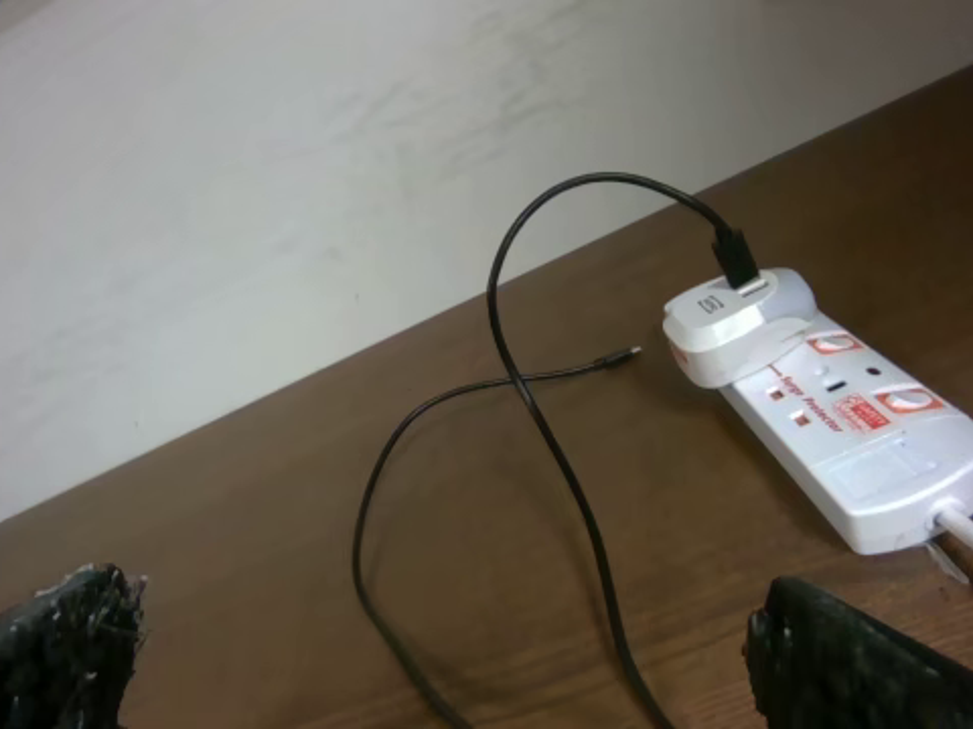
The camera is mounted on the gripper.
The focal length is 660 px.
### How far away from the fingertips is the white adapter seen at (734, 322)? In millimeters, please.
Approx. 270 mm.

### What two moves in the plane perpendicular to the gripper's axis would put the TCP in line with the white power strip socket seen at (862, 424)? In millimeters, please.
172 mm to the right, then 66 mm down.

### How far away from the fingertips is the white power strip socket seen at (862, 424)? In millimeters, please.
Approx. 249 mm.

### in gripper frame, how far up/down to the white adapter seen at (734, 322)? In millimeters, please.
44 mm down.

